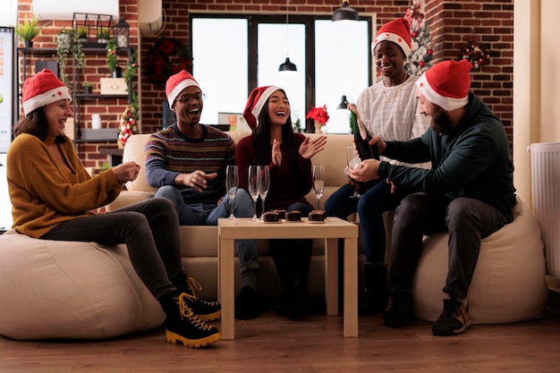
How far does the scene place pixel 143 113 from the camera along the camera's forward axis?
8406mm

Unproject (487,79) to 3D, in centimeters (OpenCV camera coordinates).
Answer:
(202, -104, 686)

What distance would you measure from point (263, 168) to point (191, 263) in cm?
70

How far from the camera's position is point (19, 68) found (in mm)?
6625

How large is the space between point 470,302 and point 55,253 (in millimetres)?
1675

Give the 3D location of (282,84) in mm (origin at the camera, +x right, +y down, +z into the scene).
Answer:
(28, -1281, 8875)

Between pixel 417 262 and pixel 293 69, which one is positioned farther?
pixel 293 69

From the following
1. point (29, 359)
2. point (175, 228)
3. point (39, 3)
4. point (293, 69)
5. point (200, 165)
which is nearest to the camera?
point (29, 359)

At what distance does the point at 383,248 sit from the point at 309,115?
512cm

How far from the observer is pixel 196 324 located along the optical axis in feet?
8.47

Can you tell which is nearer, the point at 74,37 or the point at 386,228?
the point at 386,228

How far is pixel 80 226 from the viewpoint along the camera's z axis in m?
2.76

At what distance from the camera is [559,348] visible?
255 cm

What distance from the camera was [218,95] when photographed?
345 inches

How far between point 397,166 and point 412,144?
399 millimetres

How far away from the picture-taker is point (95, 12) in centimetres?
662

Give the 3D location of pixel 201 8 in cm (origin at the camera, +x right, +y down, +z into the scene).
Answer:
(-95, -217, 861)

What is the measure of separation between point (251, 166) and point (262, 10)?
6.23m

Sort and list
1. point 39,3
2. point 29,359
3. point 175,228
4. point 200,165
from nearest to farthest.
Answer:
1. point 29,359
2. point 175,228
3. point 200,165
4. point 39,3

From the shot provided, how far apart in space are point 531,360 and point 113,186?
5.52 ft

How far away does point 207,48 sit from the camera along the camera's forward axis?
8.77 metres

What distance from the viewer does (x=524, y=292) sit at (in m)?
2.97

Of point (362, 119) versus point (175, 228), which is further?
point (362, 119)
